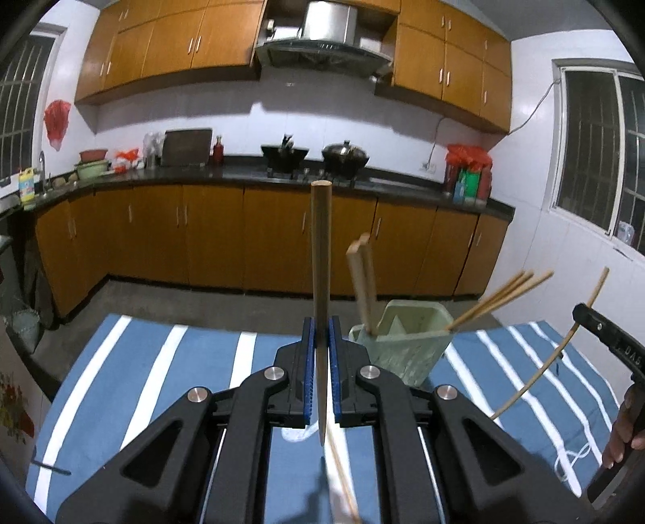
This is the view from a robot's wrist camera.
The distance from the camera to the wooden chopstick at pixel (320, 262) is 0.10 meters.
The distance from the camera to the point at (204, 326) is 1.27 meters.
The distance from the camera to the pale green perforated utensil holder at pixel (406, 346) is 0.27 meters.
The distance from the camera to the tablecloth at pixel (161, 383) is 0.28 meters.
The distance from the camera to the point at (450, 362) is 0.41 meters.
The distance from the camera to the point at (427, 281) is 1.70 meters.
